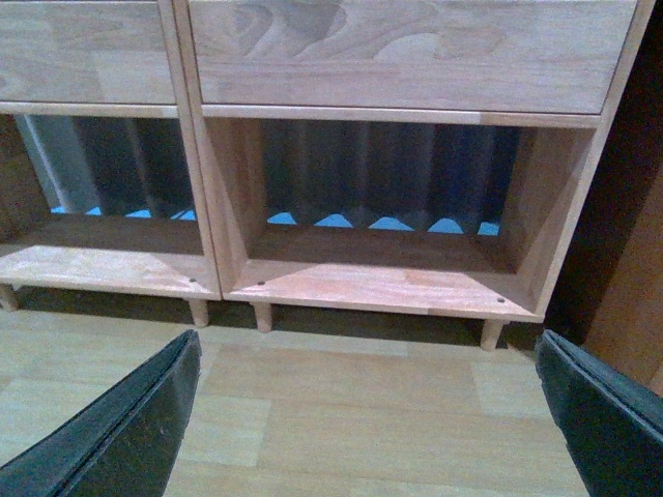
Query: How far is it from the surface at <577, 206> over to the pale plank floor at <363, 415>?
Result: Around 48.1 centimeters
